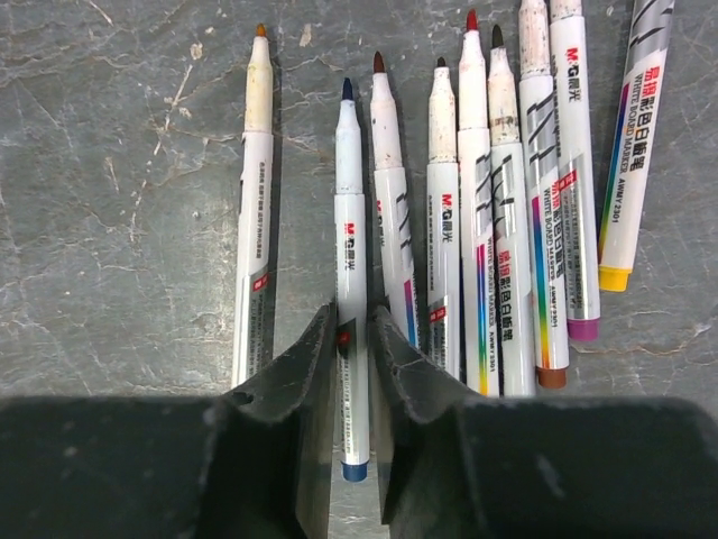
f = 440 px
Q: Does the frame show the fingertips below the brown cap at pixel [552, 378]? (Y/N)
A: N
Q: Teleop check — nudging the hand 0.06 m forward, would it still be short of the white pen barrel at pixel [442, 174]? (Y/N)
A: N
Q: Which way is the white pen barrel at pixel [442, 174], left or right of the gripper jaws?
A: right
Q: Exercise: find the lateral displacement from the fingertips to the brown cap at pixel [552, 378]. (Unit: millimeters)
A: 66 mm right
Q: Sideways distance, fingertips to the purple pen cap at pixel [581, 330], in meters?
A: 0.074 m right
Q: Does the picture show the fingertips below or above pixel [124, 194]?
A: below
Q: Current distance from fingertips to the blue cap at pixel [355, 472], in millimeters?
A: 53 mm
